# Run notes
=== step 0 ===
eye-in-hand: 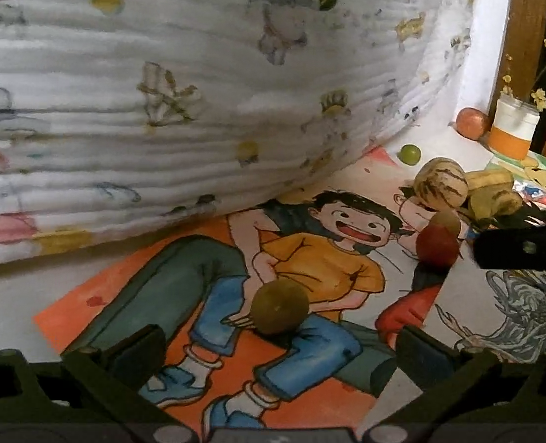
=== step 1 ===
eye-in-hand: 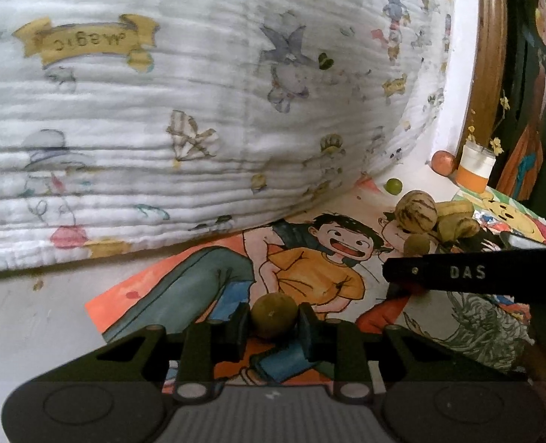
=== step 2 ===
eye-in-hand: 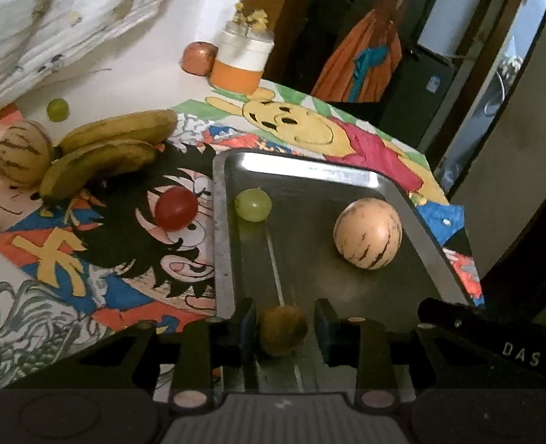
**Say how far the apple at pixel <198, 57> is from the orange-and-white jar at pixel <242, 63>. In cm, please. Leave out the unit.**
9.3

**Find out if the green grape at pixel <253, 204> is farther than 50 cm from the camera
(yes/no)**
no

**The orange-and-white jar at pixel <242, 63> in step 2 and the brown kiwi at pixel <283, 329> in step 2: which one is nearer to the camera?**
brown kiwi

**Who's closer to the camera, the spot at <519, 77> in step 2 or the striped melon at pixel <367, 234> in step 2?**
striped melon at pixel <367, 234> in step 2

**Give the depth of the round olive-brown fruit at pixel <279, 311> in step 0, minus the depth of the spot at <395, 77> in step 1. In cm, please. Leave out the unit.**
-10.5

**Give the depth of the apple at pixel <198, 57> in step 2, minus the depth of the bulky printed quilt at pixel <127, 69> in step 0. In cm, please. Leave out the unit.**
33.5

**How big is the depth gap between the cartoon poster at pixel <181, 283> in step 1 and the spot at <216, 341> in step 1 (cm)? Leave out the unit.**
8.8

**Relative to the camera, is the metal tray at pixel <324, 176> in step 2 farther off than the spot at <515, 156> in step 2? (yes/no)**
no

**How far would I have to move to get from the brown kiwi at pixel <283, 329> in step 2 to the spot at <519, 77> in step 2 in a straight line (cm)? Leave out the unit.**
171.5

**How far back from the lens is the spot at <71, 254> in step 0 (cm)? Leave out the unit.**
17.6

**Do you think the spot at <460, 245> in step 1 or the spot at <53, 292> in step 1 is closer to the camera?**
spot at <53, 292> in step 1

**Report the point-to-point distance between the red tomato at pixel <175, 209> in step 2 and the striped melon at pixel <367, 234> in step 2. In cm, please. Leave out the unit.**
13.4

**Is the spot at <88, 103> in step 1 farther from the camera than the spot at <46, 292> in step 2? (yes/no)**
no

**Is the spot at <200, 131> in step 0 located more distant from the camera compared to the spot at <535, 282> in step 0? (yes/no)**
no

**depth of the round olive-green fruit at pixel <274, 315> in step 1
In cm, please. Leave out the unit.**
13.6

